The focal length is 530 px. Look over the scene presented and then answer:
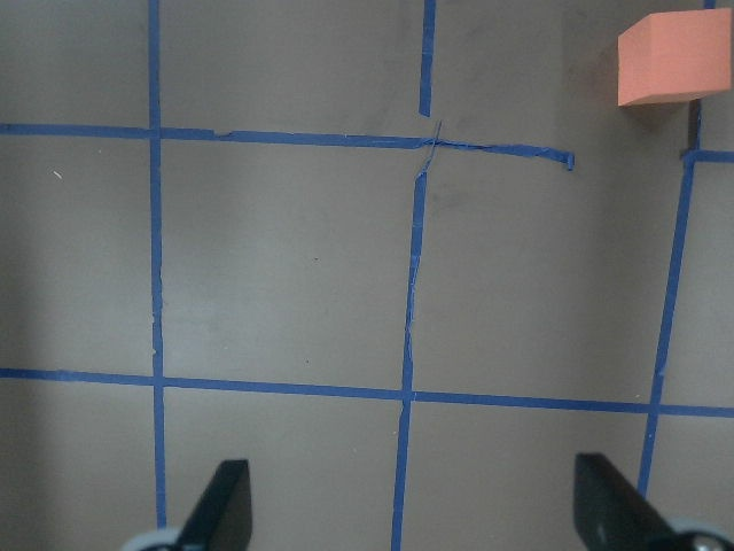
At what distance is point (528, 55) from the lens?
0.465 meters

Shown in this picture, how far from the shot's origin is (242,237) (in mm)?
502

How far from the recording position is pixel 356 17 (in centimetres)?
46.5

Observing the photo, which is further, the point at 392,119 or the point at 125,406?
the point at 125,406

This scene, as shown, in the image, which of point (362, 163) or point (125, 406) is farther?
point (125, 406)

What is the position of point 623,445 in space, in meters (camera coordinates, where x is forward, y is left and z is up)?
(0.521, -0.248, -0.167)

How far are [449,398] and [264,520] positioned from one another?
23.0 cm

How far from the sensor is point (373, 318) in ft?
1.674

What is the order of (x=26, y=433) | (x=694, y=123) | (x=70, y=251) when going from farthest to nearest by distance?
1. (x=26, y=433)
2. (x=70, y=251)
3. (x=694, y=123)

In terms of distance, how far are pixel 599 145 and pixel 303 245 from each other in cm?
28.2

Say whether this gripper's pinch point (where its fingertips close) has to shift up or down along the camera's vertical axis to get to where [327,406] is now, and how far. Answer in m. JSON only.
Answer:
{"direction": "down", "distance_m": 0.072}

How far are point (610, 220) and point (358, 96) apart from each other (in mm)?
255

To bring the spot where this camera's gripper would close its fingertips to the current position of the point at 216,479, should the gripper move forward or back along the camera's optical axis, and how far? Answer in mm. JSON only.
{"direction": "back", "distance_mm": 27}

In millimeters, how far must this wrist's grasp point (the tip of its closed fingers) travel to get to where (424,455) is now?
392

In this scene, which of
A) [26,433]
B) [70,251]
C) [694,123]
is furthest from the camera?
[26,433]

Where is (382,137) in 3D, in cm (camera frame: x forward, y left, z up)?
(48.1, -1.2, 12.5)

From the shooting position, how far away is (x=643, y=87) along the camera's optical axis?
0.422 meters

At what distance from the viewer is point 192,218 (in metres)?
0.500

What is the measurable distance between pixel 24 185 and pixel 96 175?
0.072 meters

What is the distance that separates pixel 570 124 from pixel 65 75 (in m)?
0.456

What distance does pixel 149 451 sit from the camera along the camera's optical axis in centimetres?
54.3

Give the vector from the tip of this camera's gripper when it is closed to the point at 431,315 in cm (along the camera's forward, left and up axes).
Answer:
(34.7, -4.8, 2.0)

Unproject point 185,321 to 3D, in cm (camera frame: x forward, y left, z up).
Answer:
(51.8, 17.9, -4.5)

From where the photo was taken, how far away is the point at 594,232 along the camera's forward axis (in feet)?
1.602

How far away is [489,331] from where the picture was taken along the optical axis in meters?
0.508

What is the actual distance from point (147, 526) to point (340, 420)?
23.7 cm
